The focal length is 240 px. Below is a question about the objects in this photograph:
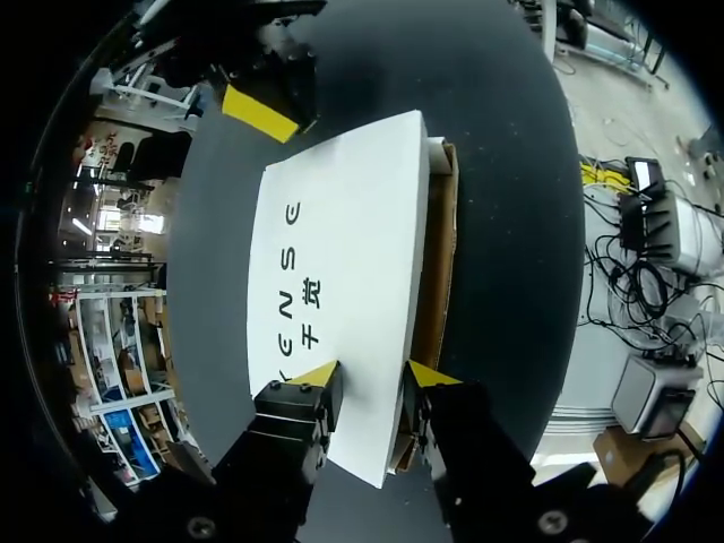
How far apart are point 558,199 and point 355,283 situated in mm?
136

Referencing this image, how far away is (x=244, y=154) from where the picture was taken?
10.26 inches

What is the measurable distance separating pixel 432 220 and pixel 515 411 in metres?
0.139

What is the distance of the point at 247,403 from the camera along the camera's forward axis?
26.0 cm

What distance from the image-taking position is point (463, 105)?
0.136 meters

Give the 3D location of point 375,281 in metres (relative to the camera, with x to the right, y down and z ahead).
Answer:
(0.001, 0.001, 0.108)

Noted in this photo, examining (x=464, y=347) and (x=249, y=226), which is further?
(x=249, y=226)

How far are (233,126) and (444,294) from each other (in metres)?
0.417

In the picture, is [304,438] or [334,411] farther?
[334,411]

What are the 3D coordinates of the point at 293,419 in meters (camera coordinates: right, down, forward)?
(-0.027, 0.048, 0.069)

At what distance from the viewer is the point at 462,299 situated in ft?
0.464

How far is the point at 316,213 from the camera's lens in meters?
0.126

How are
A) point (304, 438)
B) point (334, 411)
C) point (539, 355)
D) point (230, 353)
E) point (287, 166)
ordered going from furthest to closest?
point (230, 353), point (287, 166), point (539, 355), point (334, 411), point (304, 438)

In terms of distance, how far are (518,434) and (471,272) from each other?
0.408 ft

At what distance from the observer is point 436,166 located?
0.119 m

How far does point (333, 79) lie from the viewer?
0.194 meters

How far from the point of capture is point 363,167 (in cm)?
10.9

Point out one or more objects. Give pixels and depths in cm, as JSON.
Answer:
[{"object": "white box", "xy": [341, 249], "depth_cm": 11.8}]
